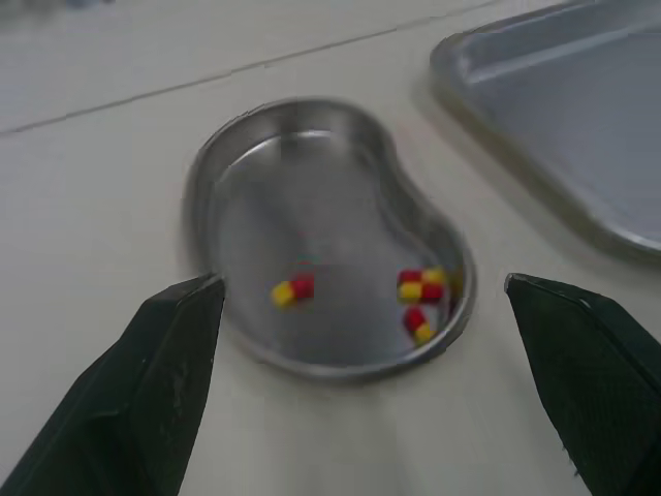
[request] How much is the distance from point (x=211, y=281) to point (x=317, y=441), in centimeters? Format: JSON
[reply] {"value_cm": 10.0}
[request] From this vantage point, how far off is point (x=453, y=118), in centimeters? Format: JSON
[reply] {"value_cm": 28.1}
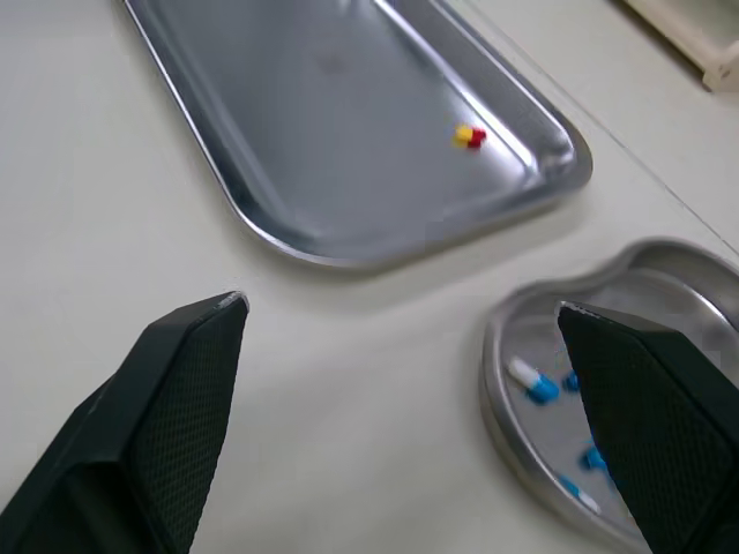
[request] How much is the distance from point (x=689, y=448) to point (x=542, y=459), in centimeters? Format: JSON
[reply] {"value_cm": 9.7}
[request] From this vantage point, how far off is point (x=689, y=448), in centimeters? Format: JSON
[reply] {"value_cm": 6.2}
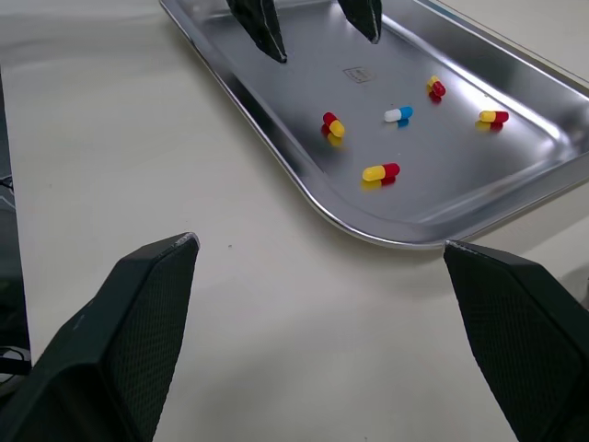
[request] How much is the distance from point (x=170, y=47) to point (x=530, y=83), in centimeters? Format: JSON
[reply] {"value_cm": 27.4}
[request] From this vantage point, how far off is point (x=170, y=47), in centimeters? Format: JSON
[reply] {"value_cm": 29.3}
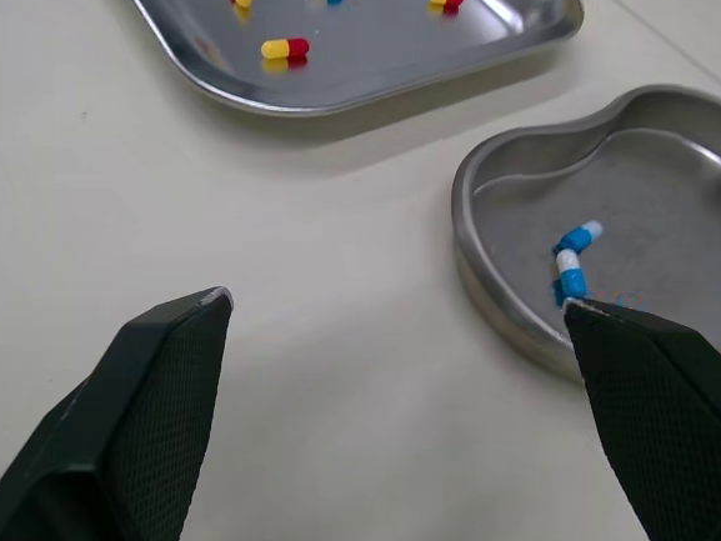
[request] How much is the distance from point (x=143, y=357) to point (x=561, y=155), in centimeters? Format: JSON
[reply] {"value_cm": 18.9}
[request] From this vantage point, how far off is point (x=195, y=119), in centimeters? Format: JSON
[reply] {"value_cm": 19.7}
